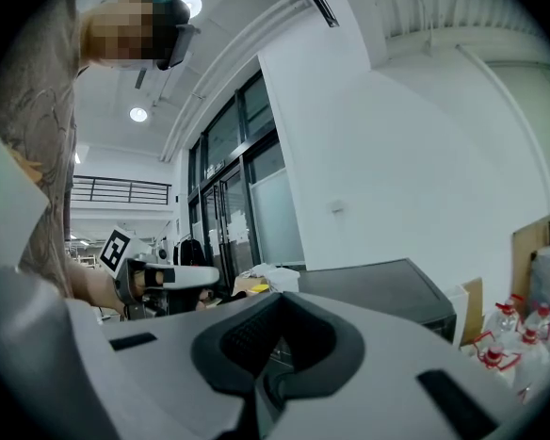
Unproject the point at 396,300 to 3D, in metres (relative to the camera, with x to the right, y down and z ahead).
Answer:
(0.289, 0.191, 0.243)

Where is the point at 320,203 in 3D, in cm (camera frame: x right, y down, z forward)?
(38.2, -14.3, 114.5)

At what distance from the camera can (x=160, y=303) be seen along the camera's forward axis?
5.84 inches

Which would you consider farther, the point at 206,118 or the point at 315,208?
the point at 206,118

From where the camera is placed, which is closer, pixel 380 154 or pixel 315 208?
pixel 380 154

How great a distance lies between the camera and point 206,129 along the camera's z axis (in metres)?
3.56

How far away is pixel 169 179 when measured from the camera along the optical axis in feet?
14.31

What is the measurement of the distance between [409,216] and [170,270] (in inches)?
46.19

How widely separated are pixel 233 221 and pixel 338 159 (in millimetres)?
2008

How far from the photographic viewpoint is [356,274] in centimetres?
52.1

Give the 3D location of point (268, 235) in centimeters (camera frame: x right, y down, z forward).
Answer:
(-8.6, 21.0, 195.9)

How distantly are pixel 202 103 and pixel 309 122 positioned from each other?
3.59 m

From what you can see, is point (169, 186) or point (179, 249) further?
point (169, 186)

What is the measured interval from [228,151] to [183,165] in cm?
217.2

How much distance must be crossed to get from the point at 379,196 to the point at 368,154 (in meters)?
0.32

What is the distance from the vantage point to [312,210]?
1.20m

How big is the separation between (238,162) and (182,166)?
2.79 m

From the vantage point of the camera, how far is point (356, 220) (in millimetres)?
961

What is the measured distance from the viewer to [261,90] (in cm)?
233.3

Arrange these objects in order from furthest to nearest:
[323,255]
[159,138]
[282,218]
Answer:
1. [159,138]
2. [282,218]
3. [323,255]

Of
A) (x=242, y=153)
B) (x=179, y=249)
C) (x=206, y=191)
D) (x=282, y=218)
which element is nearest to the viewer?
(x=282, y=218)

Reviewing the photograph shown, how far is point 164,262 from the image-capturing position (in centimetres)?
21.0

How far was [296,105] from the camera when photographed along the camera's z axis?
1.27m
